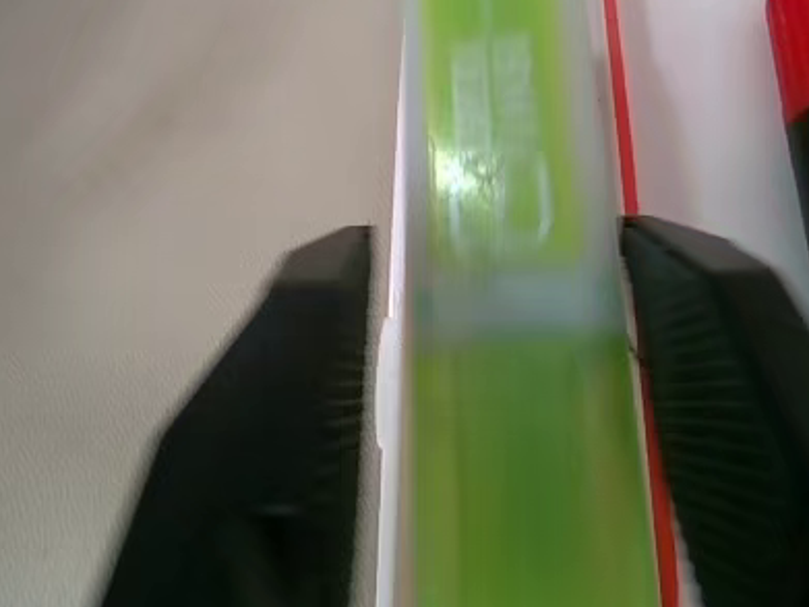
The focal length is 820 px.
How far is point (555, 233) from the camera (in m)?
0.096
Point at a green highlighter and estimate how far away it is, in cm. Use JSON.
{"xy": [536, 587], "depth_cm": 9.0}
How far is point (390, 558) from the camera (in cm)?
9.9
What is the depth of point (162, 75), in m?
0.168
